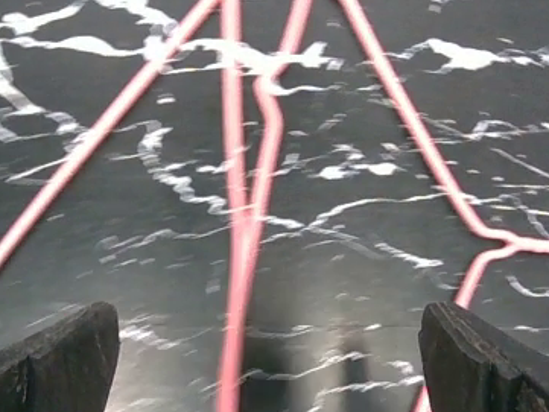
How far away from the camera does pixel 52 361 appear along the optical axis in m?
0.106

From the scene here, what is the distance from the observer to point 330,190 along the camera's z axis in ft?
0.858

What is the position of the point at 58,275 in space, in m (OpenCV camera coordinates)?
(-0.090, 0.030, 0.253)

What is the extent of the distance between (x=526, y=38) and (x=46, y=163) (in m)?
0.227

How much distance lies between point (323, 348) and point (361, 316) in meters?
0.021

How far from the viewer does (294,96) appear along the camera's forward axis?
0.901 feet

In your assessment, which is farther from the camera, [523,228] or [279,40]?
[279,40]

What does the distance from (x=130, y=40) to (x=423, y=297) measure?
0.177 m

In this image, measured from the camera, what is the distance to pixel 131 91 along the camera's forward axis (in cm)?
27.5

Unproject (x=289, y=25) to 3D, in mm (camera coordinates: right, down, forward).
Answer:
(7, -84, 285)

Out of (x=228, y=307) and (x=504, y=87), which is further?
(x=504, y=87)

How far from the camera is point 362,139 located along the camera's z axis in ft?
0.880

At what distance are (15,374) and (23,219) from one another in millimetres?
178

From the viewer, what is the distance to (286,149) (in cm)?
26.7

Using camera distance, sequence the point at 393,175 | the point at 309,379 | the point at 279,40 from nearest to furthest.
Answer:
the point at 309,379 < the point at 393,175 < the point at 279,40

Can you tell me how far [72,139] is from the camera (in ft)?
0.889

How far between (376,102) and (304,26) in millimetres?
50

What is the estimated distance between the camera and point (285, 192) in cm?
26.2

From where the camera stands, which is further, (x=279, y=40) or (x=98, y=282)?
(x=279, y=40)

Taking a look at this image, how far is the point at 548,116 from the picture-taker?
270mm

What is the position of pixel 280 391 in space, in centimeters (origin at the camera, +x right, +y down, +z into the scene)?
(0.3, 7.5, 23.8)

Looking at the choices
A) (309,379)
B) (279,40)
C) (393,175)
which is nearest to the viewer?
(309,379)

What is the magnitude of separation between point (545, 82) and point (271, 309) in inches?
6.44
